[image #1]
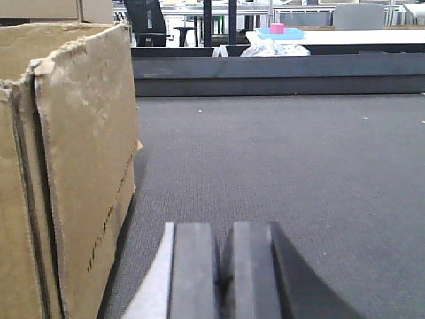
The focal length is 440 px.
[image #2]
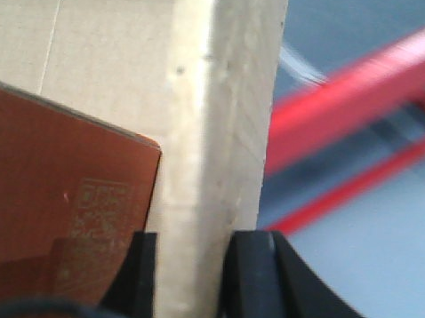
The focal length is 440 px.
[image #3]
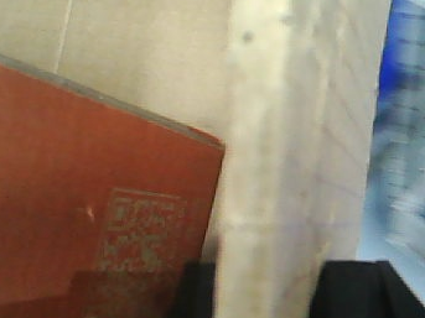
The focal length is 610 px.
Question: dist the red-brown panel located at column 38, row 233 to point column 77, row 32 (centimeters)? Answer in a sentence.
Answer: It's about 18.4 centimeters.

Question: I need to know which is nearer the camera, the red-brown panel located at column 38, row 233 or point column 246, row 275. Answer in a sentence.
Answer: Point column 246, row 275 is closer to the camera.

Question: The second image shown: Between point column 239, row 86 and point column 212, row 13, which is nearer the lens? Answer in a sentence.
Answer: Point column 212, row 13 is nearer.

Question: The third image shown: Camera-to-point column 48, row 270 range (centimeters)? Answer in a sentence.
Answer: It's roughly 15.1 centimeters from the lens.

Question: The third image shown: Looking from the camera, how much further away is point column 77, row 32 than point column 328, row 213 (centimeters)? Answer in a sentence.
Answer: Point column 77, row 32 is 19.0 centimeters farther back.

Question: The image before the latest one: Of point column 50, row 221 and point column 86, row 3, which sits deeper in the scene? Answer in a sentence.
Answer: It's point column 86, row 3.

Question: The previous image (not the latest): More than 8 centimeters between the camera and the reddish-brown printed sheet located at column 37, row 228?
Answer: yes

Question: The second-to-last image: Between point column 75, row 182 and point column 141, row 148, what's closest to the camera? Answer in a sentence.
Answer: Point column 75, row 182 sits closer.

